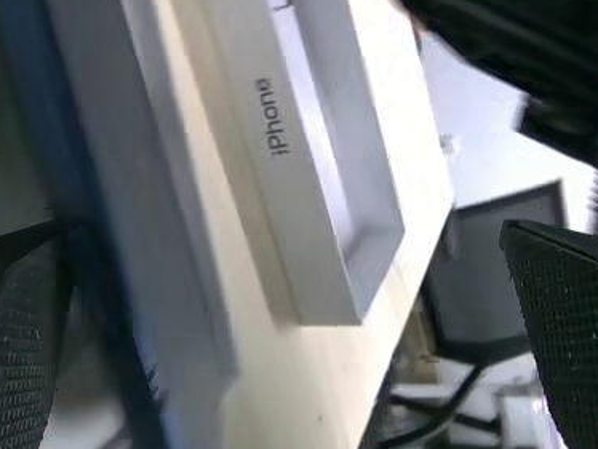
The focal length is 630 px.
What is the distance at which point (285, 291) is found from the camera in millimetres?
259

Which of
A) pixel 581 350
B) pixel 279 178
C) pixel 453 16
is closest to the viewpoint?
pixel 581 350

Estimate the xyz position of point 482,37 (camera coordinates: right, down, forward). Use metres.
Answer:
(0.048, -0.050, 0.170)

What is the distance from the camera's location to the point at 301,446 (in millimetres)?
258

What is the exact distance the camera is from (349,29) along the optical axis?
11.84 inches

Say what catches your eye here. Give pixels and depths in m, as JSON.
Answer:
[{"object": "phone", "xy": [53, 104], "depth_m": 0.087}]

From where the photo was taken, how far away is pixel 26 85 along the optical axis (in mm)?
87

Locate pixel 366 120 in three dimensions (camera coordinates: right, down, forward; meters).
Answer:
(0.033, -0.052, 0.314)

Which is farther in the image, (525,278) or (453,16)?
(453,16)

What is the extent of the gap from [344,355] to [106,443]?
0.19 metres

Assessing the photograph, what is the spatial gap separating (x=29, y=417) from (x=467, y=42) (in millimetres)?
145

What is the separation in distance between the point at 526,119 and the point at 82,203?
0.15m

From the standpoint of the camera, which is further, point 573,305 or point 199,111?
point 199,111

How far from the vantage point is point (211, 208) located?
0.22 metres

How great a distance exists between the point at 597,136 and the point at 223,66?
128 mm

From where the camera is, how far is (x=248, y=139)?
9.63 inches

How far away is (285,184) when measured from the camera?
0.823 ft

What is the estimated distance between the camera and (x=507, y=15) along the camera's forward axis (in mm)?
164
